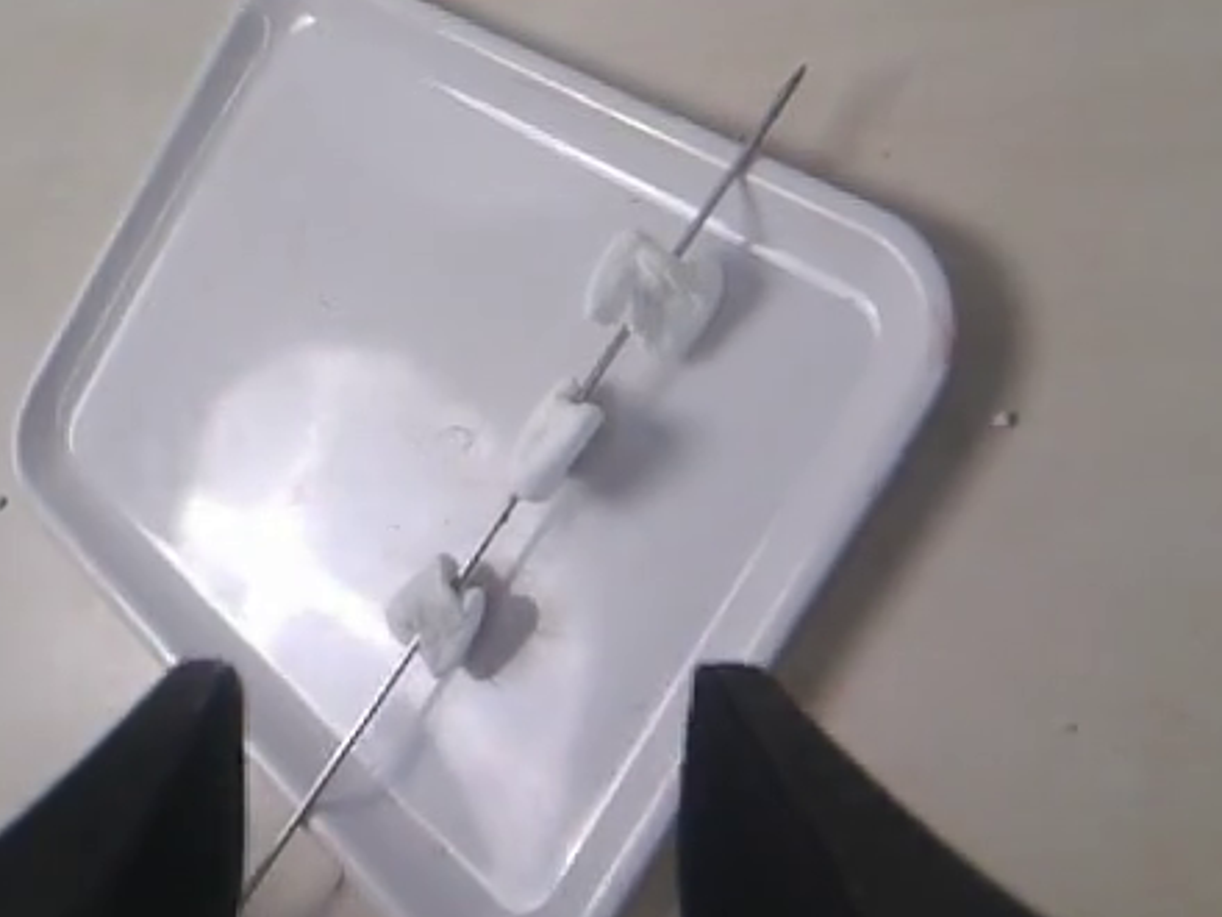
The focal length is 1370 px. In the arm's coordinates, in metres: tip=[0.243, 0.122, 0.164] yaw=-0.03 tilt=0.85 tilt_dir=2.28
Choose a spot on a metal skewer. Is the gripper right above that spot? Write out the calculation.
Metal skewer: pixel (751, 145)
Spot straight below the gripper: (1023, 747)
Offset right in the picture ≈ -0.049 m
Offset up in the picture ≈ 0.133 m
Picture right, in the arm's axes = (cos(yaw), sin(yaw)) = (cos(-0.03), sin(-0.03)) = (1.000, -0.030)
Picture up, in the arm's axes = (-sin(yaw), cos(yaw)) = (0.030, 1.000)
Move = offset right × picture right + offset up × picture up = -0.049 × (1.000, -0.030) + 0.133 × (0.030, 1.000) = (-0.045, 0.134) m
Goal = tip + move = (0.243, 0.122) + (-0.045, 0.134) = (0.198, 0.256) m
Distance to move = √((-0.045)² + 0.134²) = 0.141 m
Lined up (within 0.02 m)? 0.141 ≥ 0.02, so no
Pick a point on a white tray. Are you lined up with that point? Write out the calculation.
White tray: pixel (326, 315)
Spot straight below the gripper: (1023, 747)
Offset right in the picture ≈ -0.181 m
Offset up in the picture ≈ 0.114 m
Picture right, in the arm's axes = (cos(yaw), sin(yaw)) = (cos(-0.03), sin(-0.03)) = (1.000, -0.030)
Picture up, in the arm's axes = (-sin(yaw), cos(yaw)) = (0.030, 1.000)
Move = offset right × picture right + offset up × picture up = -0.181 × (1.000, -0.030) + 0.114 × (0.030, 1.000) = (-0.178, 0.119) m
Goal = tip + move = (0.243, 0.122) + (-0.178, 0.119) = (0.065, 0.241) m
Distance to move = √((-0.178)² + 0.119²) = 0.214 m
Lined up (within 0.02 m)? 0.214 ≥ 0.02, so no
